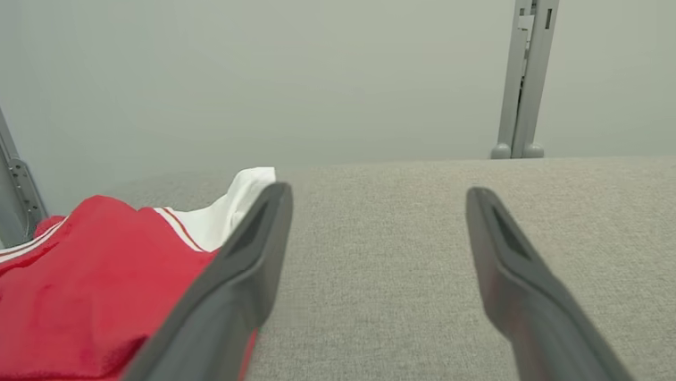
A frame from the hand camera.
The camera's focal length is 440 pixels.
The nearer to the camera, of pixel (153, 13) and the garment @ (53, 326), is the garment @ (53, 326).
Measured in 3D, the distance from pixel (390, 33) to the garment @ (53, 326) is 67.0cm.
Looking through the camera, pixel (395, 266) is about 33.7cm away.
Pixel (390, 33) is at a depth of 76.7cm.
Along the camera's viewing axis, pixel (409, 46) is 77.8cm out.
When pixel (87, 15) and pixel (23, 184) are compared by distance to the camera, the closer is pixel (87, 15).
